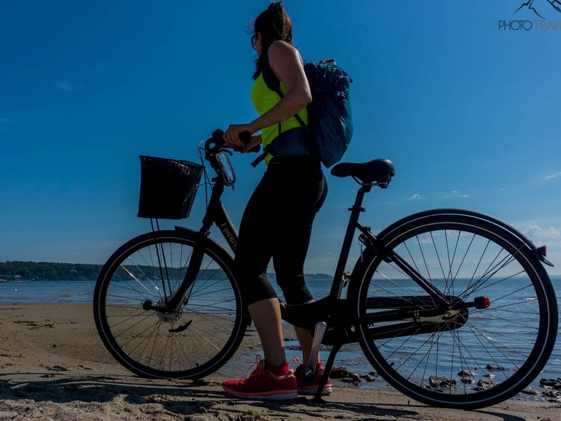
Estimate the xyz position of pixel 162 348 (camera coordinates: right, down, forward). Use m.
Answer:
(-1.16, 1.36, 4.67)

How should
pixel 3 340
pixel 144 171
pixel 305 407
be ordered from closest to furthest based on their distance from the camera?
pixel 305 407 < pixel 144 171 < pixel 3 340

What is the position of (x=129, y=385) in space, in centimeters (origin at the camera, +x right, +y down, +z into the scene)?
(-90, 104, 283)

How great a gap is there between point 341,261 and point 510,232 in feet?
2.98

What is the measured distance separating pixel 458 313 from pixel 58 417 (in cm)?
197

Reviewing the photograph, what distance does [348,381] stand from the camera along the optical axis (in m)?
3.79

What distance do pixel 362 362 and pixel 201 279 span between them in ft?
7.51

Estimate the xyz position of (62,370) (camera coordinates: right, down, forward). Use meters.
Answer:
(-1.56, 1.14, 3.37)

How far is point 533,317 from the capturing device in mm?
2618

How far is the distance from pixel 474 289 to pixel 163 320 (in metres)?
1.99

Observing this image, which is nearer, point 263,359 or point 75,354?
point 263,359

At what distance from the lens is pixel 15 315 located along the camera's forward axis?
8224mm

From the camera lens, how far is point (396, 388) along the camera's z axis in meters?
2.69

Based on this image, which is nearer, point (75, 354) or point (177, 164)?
point (177, 164)

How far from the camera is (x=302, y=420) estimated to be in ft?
7.05

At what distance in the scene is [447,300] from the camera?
2.56 meters

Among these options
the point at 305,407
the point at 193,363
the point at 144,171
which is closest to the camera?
the point at 305,407

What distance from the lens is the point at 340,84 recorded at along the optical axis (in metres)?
2.59

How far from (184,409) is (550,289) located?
189cm

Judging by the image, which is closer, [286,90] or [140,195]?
[286,90]

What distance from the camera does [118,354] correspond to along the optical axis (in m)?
3.23

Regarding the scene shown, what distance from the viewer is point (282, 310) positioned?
9.39 feet

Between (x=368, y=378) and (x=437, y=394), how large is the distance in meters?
1.35
